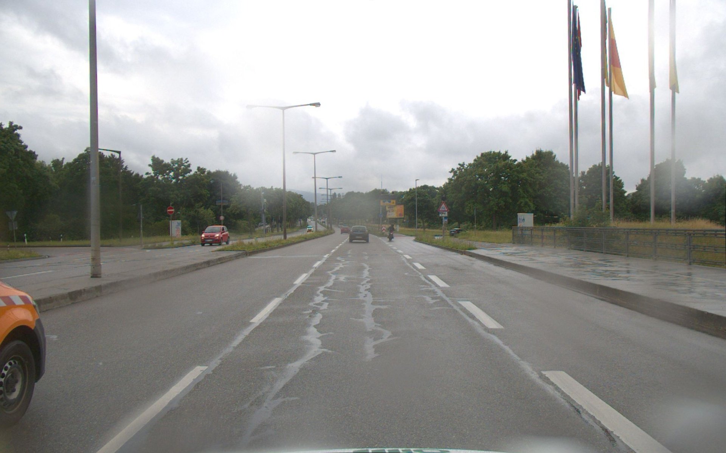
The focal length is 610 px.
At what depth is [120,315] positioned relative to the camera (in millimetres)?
9706

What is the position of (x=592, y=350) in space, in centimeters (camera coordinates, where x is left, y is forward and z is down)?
(-278, 759, 151)

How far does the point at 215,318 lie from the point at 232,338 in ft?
4.88

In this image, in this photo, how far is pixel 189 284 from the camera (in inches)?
575

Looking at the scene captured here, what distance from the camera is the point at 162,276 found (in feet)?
51.7

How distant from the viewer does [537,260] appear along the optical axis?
21935 mm

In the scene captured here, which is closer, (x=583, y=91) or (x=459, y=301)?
(x=459, y=301)

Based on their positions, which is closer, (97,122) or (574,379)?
(574,379)

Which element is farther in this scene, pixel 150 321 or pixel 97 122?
pixel 97 122

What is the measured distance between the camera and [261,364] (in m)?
6.52

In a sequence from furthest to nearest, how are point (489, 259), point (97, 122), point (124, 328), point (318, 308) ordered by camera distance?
point (489, 259) → point (97, 122) → point (318, 308) → point (124, 328)

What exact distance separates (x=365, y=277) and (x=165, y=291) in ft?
19.4

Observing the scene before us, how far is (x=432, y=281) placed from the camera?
52.9ft

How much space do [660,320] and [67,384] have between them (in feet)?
27.6

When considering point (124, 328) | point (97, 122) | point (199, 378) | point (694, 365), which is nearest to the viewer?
point (199, 378)

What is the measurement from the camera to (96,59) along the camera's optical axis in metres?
13.5

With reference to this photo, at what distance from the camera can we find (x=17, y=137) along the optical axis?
6869 centimetres

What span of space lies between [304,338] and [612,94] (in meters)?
54.8

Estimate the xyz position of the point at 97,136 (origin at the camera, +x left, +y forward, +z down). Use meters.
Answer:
(5.98, 13.46, -1.83)

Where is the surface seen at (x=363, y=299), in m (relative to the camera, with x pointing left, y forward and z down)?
(0.11, 12.08, 1.45)

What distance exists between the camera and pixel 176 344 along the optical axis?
7.51 metres

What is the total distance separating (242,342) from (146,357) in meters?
1.26

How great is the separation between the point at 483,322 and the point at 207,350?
4433 mm
